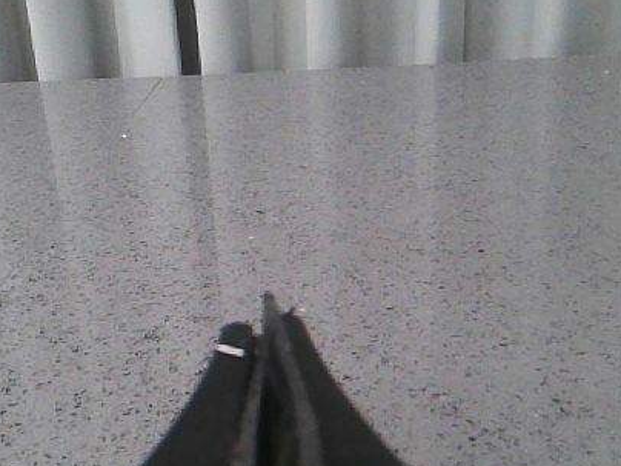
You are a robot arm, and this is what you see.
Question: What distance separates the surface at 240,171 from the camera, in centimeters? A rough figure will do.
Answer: 50cm

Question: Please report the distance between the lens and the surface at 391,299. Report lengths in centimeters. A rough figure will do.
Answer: 35cm

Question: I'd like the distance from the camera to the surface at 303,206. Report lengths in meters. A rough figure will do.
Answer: 0.44m

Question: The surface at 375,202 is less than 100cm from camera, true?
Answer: yes

